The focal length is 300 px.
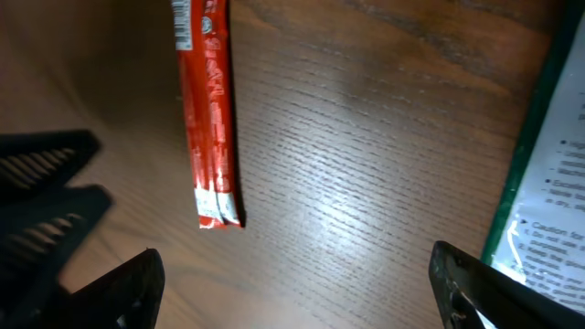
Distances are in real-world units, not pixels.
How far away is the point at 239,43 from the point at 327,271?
0.470 ft

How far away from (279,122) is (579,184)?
0.414 feet

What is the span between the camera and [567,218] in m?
0.110

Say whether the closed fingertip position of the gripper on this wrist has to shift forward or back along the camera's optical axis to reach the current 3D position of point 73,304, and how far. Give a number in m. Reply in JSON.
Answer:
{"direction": "back", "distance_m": 0.033}

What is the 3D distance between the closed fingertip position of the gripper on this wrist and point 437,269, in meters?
0.046

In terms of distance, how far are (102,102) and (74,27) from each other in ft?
0.168

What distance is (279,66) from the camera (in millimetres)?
149

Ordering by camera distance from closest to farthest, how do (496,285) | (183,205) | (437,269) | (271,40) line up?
1. (496,285)
2. (437,269)
3. (271,40)
4. (183,205)

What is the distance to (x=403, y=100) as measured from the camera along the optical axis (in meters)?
0.132

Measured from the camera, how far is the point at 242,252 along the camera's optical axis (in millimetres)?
212

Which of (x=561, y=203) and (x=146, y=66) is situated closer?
(x=561, y=203)

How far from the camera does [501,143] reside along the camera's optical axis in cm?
12.2

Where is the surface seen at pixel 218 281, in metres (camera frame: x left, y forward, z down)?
(0.057, 0.237, 0.095)

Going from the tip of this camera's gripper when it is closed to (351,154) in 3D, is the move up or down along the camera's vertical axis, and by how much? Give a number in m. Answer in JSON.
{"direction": "up", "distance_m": 0.039}

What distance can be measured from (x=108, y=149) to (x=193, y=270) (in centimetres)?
12.0

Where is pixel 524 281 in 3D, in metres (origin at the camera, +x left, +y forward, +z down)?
(-0.098, 0.123, 0.049)

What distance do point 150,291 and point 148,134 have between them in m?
0.145

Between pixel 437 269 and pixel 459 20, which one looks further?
pixel 459 20

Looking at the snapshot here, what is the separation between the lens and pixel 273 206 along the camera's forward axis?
185 mm

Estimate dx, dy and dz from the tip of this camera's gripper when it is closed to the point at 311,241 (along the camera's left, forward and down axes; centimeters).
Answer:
(-1.3, 8.8, 1.3)

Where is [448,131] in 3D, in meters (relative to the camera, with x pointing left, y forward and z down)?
(-0.069, 0.128, -0.014)

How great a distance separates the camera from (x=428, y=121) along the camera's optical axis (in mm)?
130

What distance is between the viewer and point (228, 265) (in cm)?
22.4

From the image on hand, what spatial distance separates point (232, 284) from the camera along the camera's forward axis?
231 mm

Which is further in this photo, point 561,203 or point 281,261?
point 281,261

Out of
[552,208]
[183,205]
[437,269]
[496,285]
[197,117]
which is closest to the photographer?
[496,285]

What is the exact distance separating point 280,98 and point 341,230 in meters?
0.082
